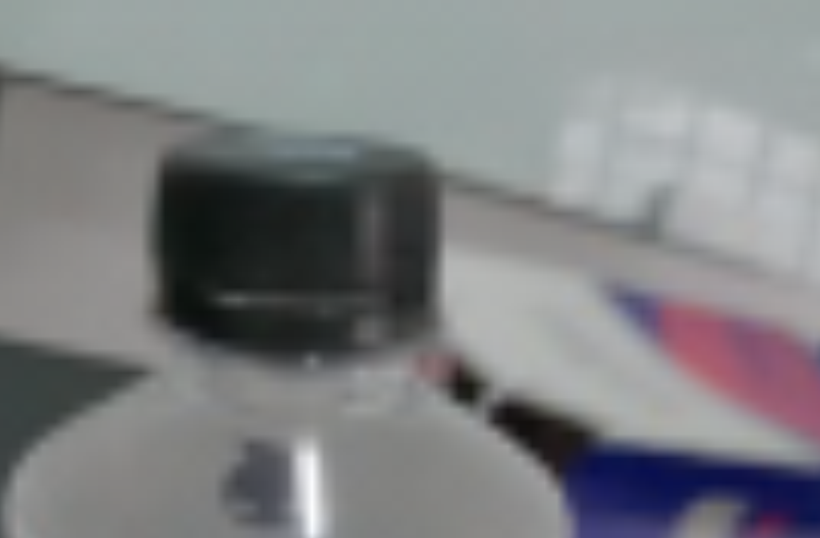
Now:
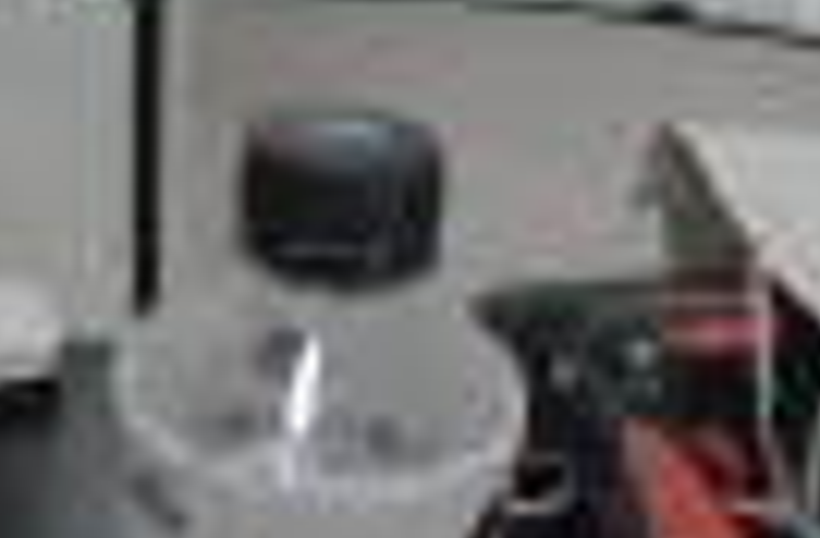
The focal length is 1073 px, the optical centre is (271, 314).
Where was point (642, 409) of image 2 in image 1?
hidden
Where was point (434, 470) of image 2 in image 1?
moved
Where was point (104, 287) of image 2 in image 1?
out of view
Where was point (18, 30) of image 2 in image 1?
out of view
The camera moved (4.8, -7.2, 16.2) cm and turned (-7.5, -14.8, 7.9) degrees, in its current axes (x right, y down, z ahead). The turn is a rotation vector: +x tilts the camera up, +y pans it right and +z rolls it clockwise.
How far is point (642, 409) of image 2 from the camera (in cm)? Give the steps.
Same point in image 1: hidden, so can't triangulate
Estimated depth ≈ 36.5 cm
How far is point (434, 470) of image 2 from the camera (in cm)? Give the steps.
Same point in image 1: it moved, so can't triangulate
Estimated depth ≈ 14.8 cm
